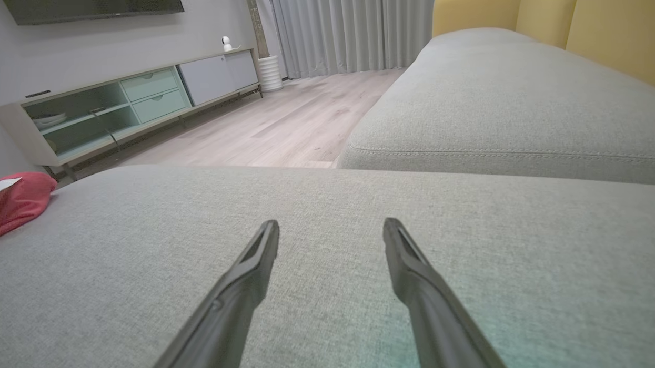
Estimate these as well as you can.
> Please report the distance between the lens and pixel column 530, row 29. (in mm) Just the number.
1503
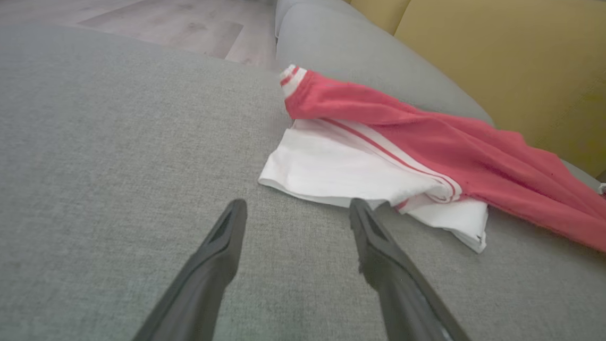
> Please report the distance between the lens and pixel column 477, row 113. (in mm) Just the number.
697
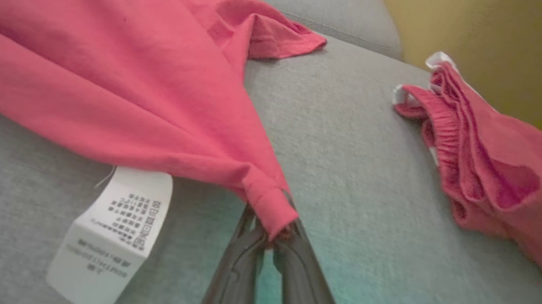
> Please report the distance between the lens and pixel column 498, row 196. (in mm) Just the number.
131
